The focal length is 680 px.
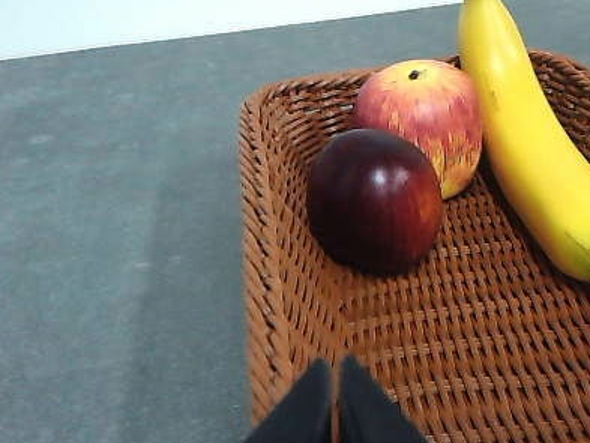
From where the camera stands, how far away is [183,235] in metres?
0.390

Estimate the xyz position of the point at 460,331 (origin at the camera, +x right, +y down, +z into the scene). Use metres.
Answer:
(0.071, 0.047, 0.288)

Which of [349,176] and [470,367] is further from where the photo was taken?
[349,176]

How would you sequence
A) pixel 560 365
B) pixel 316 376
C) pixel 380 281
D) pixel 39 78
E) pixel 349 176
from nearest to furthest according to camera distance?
pixel 316 376 < pixel 560 365 < pixel 349 176 < pixel 380 281 < pixel 39 78

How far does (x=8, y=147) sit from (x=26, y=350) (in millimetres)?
237

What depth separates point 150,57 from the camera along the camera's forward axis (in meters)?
0.661

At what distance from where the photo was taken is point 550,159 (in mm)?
318

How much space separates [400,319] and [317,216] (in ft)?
0.199

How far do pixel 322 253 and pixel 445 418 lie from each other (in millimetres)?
103

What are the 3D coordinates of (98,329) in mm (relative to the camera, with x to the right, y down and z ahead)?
(-92, 51, 329)

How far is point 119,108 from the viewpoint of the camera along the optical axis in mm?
558

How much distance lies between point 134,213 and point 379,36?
13.37 inches

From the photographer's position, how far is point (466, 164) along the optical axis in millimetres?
351

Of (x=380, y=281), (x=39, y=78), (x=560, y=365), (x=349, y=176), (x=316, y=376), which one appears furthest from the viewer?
(x=39, y=78)

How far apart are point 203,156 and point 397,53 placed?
0.233 m

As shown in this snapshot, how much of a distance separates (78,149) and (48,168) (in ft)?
0.103

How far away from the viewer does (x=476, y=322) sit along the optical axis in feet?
0.955

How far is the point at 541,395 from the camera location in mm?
254

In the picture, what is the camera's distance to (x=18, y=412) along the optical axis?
0.290 metres

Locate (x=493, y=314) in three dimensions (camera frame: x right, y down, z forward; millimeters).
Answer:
(86, 41, 293)

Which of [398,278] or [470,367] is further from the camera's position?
[398,278]

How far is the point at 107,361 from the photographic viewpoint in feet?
1.016

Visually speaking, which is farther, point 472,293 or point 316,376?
point 472,293
